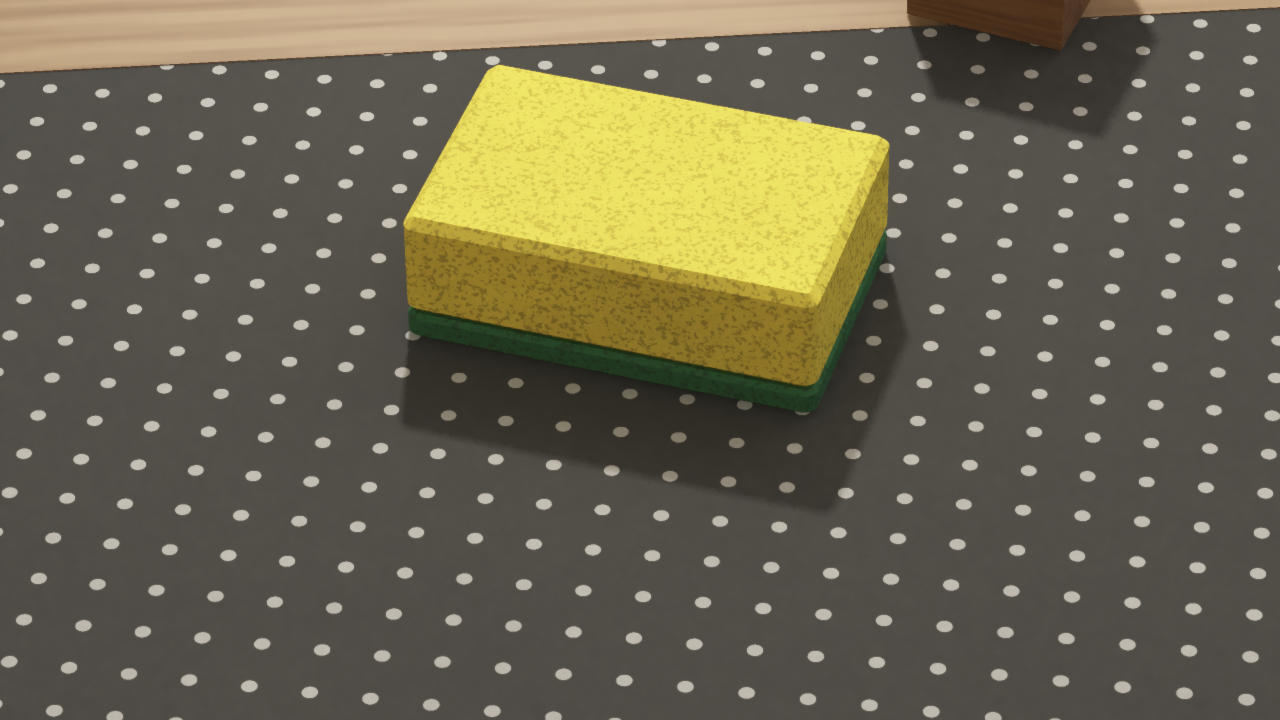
distance camera to point (146, 298) = 102.9 cm
the sponge at (648, 237) observed depth = 99.5 cm
camera range to point (709, 158) = 101.4 cm
